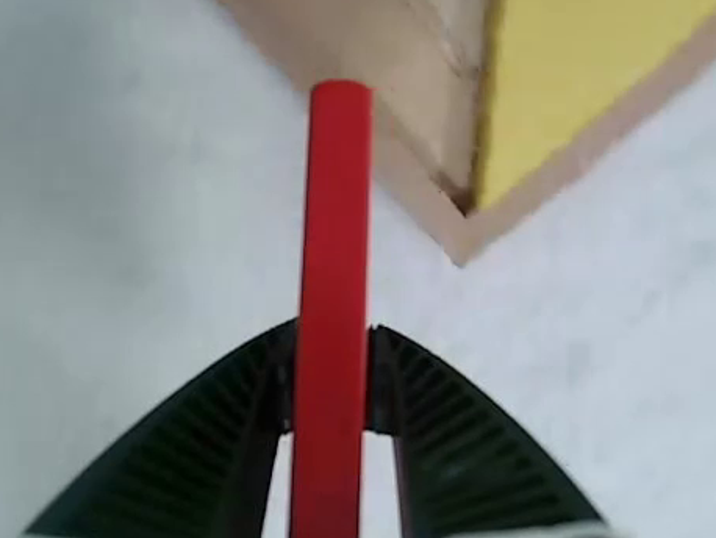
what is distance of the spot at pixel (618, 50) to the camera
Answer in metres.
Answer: 0.172
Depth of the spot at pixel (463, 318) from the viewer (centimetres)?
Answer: 20.1
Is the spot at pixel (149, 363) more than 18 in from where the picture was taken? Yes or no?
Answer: No.
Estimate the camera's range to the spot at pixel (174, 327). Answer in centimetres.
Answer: 19.9
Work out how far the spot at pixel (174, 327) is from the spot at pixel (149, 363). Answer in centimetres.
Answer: 1.4
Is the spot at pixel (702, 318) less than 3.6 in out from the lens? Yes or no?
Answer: No.
